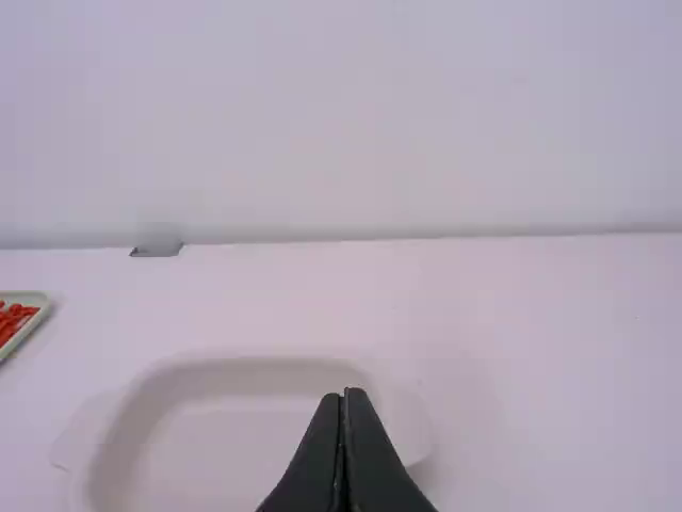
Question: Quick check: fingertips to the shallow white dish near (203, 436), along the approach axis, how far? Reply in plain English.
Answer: 15.2 cm or so.

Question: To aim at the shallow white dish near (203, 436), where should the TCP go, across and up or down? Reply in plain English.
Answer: Translate 10.6 cm to the left and 18.2 cm down.

